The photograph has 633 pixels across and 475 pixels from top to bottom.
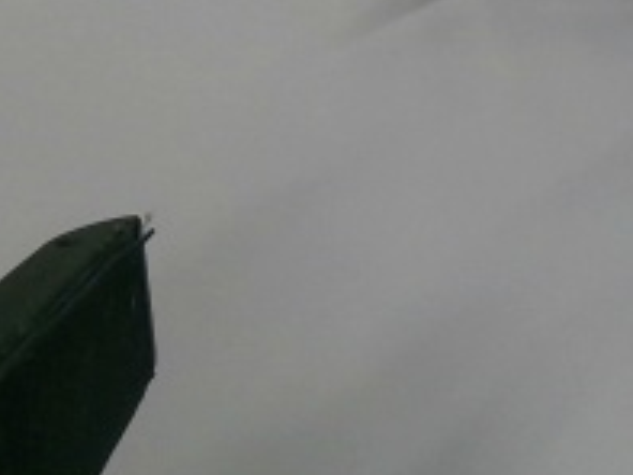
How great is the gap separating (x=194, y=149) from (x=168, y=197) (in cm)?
2.3

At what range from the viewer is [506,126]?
248 mm

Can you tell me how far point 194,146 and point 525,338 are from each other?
5.21 inches

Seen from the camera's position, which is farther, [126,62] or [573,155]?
[126,62]

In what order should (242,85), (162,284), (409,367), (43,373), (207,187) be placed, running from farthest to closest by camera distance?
(242,85) > (207,187) > (162,284) > (409,367) > (43,373)

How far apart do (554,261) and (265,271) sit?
8.9 centimetres

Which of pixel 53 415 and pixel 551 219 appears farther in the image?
pixel 551 219

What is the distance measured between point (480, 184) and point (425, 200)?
0.065 feet

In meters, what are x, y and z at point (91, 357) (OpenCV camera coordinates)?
(-0.025, 0.013, 0.081)

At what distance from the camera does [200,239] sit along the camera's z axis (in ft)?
0.74

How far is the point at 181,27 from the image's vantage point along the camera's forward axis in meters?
0.30

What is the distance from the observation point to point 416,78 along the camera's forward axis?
267 mm

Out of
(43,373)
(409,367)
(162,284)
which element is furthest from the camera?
(162,284)

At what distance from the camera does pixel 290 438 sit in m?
0.18

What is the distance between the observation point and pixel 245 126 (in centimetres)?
25.7

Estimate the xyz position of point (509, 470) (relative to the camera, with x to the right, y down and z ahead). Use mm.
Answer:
(49, 58, 174)

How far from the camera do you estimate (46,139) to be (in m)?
0.26

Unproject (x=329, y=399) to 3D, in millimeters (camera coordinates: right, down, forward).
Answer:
(4, 43, 190)

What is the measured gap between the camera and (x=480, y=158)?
239 mm

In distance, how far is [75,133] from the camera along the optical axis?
261mm

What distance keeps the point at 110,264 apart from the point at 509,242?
6.18 inches

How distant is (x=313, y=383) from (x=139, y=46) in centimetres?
16.9

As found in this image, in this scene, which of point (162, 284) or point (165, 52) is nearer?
point (162, 284)
